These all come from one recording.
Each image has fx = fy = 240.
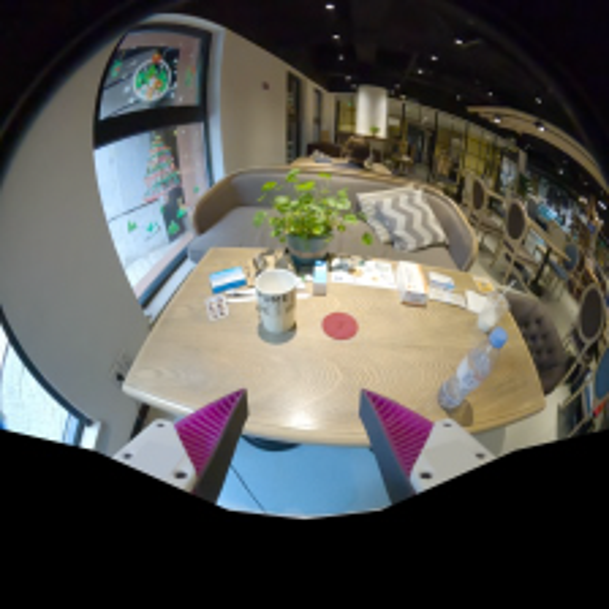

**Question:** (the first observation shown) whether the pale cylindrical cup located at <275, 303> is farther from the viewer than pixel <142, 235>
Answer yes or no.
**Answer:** No

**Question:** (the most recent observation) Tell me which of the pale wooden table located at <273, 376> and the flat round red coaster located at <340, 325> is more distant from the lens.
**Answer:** The flat round red coaster

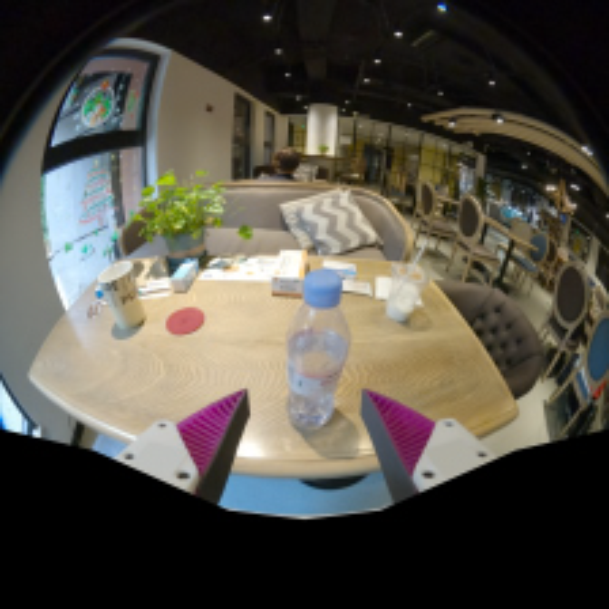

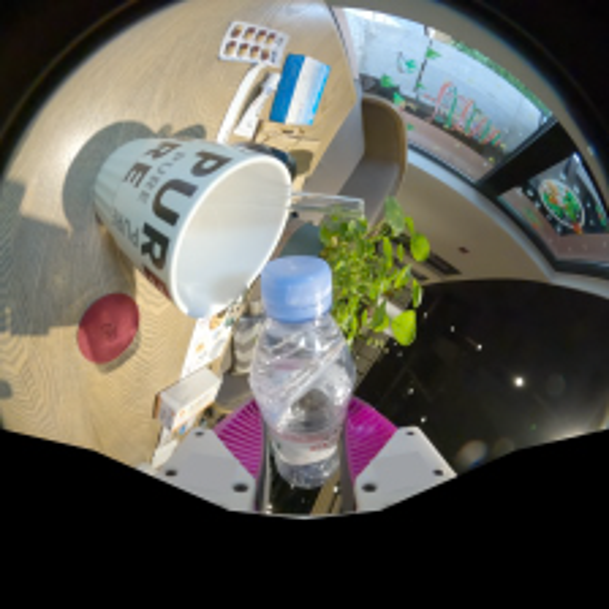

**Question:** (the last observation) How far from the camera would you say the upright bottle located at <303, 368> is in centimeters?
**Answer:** 9.3cm

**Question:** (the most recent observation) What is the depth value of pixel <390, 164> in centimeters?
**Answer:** 116.3cm

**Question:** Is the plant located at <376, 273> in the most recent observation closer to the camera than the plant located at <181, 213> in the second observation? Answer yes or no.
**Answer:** Yes

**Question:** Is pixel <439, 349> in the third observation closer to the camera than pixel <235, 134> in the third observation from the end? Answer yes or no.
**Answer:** No

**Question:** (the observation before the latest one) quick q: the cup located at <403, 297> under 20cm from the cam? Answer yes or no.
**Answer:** No

